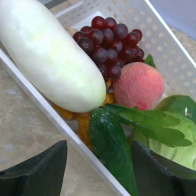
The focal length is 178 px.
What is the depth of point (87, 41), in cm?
20.7
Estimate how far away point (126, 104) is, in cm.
25.0
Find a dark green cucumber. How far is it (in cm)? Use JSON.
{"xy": [111, 148], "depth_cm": 17.3}
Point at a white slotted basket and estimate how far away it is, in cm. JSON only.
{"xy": [186, 73], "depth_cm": 28.3}
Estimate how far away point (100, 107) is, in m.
0.184
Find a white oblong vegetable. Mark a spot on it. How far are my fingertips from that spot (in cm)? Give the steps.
Where the fingertips would meet: at (98, 144), depth ≈ 14.6 cm
White oblong vegetable: at (47, 53), depth ≈ 15.0 cm
Forward = object depth - fingertip depth = 15.0 - 14.6 = 0.4 cm
Right of the fingertips ≈ -4.3 cm
Down from the fingertips ≈ -7.5 cm
Total distance = sqrt(forward^2 + right^2 + down^2) = sqrt(0.4^2 + (-4.3)^2 + (-7.5)^2) = 8.7 cm
